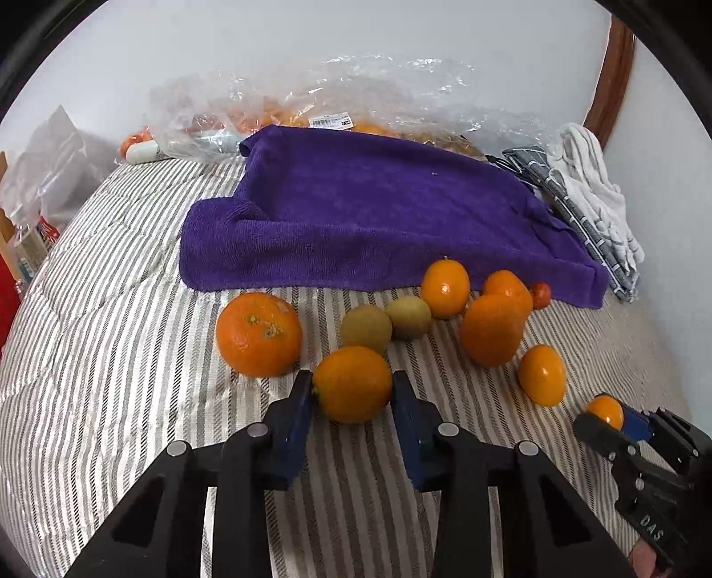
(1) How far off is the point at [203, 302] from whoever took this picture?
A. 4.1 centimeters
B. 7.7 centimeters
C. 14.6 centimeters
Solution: C
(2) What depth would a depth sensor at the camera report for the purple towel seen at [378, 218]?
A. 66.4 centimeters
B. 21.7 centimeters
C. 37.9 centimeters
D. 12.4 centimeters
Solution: B
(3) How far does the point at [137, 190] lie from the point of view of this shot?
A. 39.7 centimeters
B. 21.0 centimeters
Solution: B
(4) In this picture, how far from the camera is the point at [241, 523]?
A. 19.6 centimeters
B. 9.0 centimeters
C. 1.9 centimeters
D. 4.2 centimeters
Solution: D
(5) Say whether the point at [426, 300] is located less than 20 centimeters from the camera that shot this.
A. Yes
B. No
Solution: A
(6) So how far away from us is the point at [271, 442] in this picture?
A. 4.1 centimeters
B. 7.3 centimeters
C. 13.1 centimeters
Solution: B
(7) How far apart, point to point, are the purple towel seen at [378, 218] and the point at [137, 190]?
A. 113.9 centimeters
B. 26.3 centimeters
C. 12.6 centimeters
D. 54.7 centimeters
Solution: B
